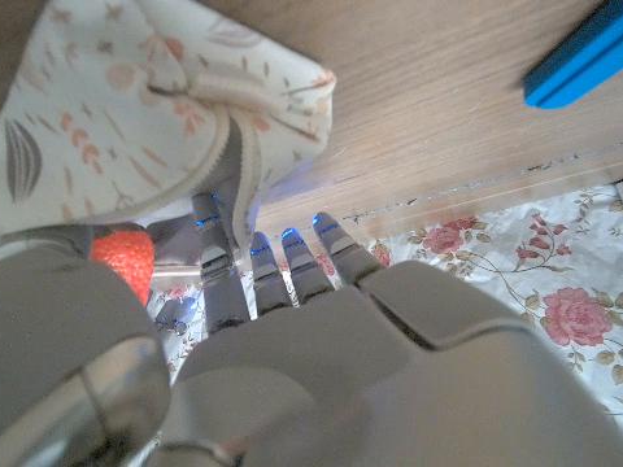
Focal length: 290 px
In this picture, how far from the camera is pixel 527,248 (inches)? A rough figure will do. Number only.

22

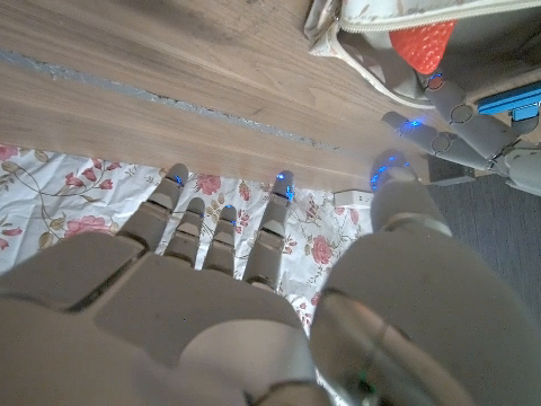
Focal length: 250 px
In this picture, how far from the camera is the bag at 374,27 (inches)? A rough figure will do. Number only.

6

